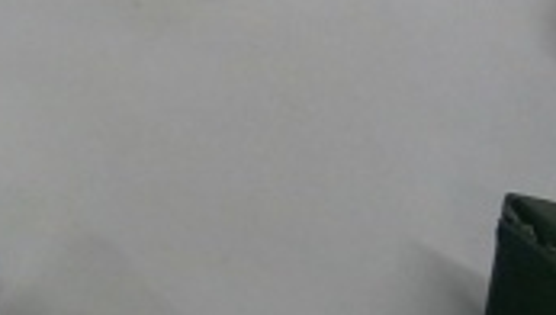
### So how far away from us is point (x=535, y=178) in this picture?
approx. 4.9 inches

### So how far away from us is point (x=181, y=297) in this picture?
approx. 4.1 inches

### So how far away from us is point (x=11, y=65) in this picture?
approx. 4.9 inches

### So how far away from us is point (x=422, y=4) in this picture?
approx. 5.7 inches

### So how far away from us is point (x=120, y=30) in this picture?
approx. 5.2 inches

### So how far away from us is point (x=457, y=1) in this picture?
approx. 5.8 inches

